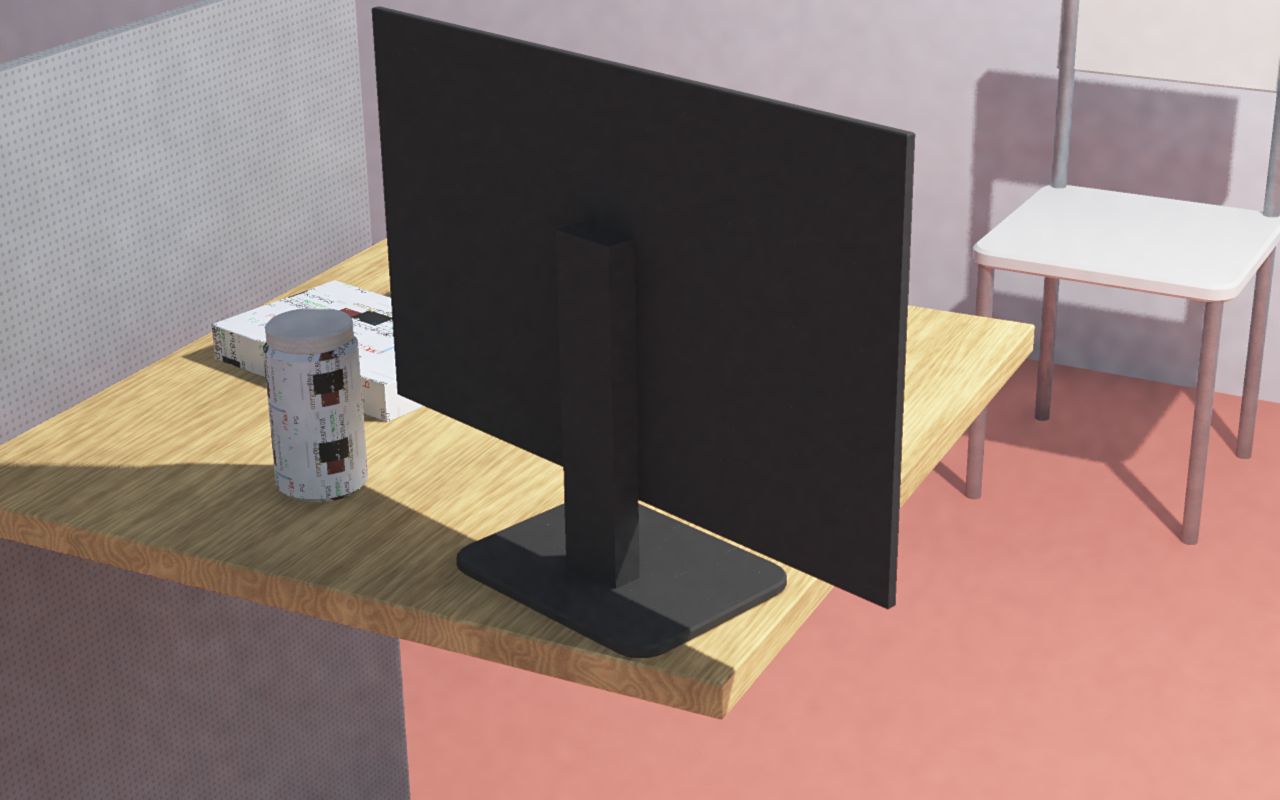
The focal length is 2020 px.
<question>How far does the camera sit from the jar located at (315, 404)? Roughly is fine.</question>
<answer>approx. 1.6 metres</answer>
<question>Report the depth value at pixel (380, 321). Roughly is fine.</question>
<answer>approx. 2.0 metres</answer>
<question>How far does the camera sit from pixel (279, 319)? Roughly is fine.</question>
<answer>approx. 1.7 metres</answer>
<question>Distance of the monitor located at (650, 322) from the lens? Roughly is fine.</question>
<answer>approx. 1.4 metres</answer>
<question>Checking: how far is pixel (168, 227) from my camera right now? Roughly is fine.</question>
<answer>approx. 2.0 metres</answer>
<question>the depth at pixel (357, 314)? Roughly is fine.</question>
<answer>approx. 2.0 metres</answer>
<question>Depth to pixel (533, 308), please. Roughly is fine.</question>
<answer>approx. 1.5 metres</answer>
